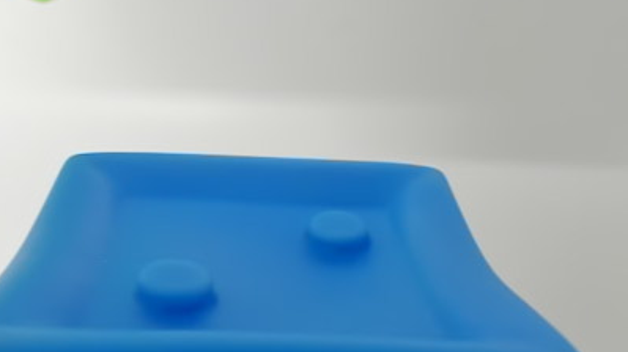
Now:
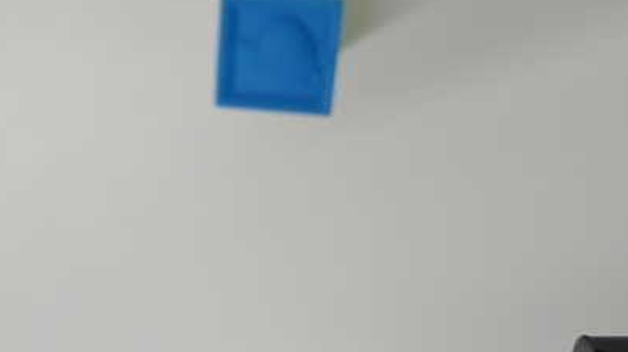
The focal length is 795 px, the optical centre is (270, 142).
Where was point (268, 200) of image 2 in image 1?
out of view
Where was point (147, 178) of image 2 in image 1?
out of view
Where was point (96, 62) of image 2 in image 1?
out of view
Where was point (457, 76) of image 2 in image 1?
[320, 103]
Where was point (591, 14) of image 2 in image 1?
[591, 84]
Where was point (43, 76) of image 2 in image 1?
out of view
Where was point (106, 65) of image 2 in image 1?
out of view
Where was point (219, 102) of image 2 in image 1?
out of view
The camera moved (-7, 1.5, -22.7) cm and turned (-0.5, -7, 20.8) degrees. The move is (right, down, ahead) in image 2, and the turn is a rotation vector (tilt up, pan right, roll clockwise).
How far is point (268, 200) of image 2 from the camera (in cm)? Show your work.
Same point in image 1: out of view, so can't triangulate
Estimated depth ≈ 48.8 cm
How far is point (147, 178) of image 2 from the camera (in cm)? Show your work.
Same point in image 1: out of view, so can't triangulate
Estimated depth ≈ 48.5 cm
